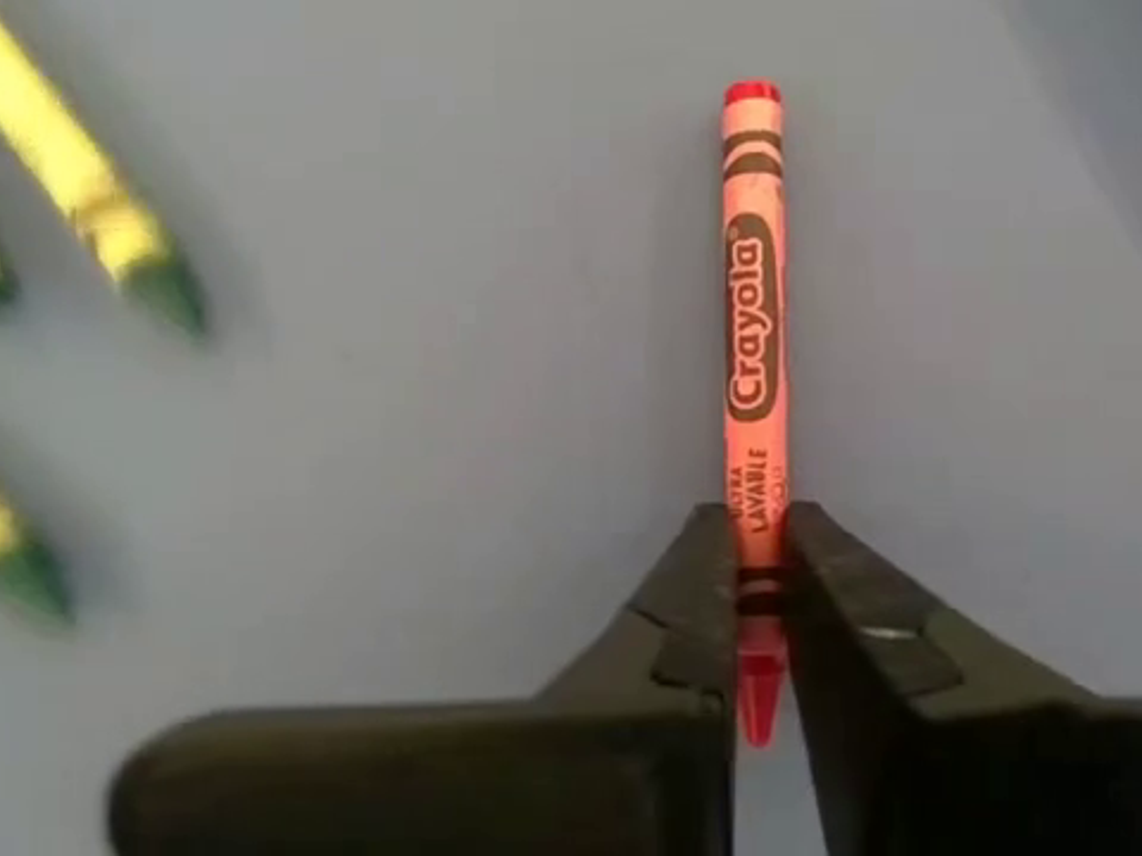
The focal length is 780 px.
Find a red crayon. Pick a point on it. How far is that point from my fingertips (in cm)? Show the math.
Where the fingertips would meet: at (760, 558), depth ≈ 10.9 cm
Red crayon: at (748, 357), depth ≈ 10.6 cm
Forward = object depth - fingertip depth = 10.6 - 10.9 = -0.3 cm
Right of the fingertips ≈ -0.2 cm
Down from the fingertips ≈ -2.8 cm
Total distance = sqrt(forward^2 + right^2 + down^2) = sqrt((-0.3)^2 + (-0.2)^2 + (-2.8)^2) = 2.8 cm
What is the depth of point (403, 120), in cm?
11.2
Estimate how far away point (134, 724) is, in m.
0.10
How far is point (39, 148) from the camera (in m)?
0.10
